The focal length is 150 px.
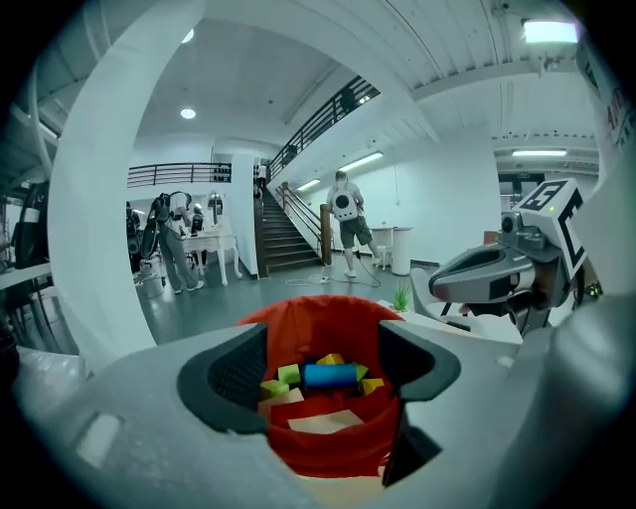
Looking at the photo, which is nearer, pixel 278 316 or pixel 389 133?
pixel 278 316

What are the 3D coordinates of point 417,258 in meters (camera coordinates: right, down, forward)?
(2.024, 0.185, 2.796)

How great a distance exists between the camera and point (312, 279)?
228.2cm

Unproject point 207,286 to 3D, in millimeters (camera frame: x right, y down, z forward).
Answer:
(-1746, 568, 1958)

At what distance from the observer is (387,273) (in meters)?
2.404

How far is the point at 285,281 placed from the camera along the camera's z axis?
221.1 cm

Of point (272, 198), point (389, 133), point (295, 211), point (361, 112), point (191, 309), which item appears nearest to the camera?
point (191, 309)

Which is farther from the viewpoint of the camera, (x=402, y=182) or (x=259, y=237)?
(x=402, y=182)

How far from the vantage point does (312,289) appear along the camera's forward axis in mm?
1931

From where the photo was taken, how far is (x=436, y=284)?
129 millimetres

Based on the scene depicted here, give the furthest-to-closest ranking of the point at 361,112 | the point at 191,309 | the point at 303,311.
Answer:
the point at 361,112 > the point at 191,309 > the point at 303,311

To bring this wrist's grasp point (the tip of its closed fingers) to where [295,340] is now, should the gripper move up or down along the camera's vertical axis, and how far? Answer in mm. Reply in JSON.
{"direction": "down", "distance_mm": 76}

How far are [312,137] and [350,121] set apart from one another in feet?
5.159

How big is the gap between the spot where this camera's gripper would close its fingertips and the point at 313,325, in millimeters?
109

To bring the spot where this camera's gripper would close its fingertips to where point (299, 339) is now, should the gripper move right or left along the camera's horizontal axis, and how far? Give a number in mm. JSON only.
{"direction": "left", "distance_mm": 38}

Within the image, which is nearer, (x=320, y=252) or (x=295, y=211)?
(x=320, y=252)

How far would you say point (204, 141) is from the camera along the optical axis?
3974 millimetres

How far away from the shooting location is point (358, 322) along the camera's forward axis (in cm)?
18.6

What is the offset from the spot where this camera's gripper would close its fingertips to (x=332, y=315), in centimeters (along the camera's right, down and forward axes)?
(0.9, 3.9, 9.0)

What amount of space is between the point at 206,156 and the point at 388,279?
6.888m

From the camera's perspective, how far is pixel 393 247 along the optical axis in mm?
2309

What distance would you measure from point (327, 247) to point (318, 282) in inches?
43.64

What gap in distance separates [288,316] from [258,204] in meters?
2.394

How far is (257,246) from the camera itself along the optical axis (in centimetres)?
228.9

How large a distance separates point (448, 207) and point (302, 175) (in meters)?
3.876

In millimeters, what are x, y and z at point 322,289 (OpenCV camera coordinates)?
(27, 522, 1924)

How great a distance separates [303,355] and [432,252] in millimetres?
3213
